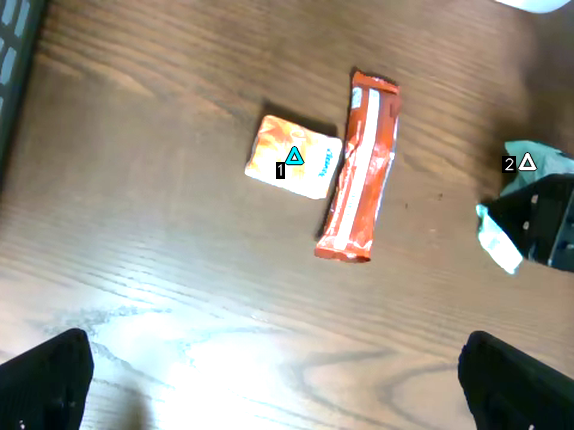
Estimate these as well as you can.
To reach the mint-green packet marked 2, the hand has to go right.
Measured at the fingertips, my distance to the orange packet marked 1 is 25 cm.
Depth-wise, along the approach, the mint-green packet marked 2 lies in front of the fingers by 29 cm.
